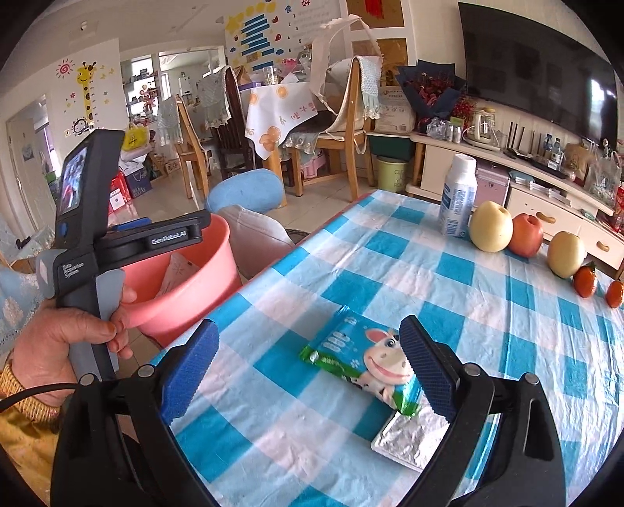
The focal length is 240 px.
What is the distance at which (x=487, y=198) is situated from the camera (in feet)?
3.37

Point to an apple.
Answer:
(527, 234)

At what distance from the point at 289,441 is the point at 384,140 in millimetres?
1577

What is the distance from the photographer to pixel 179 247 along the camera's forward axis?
155 millimetres

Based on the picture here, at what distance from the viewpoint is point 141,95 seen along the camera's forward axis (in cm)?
252.3

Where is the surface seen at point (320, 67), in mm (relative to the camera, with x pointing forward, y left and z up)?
(991, -63, 998)

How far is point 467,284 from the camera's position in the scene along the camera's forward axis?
263 millimetres

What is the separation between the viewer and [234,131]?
1.29m

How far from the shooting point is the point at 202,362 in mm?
90

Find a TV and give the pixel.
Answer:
(538, 66)

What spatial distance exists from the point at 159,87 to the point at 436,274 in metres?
4.57

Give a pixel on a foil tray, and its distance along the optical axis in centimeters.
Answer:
(410, 441), 12.8 centimeters

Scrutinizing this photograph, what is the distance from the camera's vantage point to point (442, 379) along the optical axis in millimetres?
66

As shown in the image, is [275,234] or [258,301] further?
[275,234]

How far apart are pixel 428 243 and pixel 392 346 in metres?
0.22

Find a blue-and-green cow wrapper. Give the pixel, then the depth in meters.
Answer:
(363, 361), 0.178 meters

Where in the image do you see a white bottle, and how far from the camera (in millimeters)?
(458, 195), 305 millimeters

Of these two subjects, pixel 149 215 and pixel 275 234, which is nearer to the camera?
pixel 275 234

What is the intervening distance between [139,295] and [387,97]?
1.65 meters

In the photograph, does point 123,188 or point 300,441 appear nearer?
point 300,441

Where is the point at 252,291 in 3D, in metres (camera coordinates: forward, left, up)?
(0.282, 0.068, -0.046)

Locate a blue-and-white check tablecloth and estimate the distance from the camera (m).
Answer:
[351,289], 0.282 m

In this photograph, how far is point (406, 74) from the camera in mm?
1043
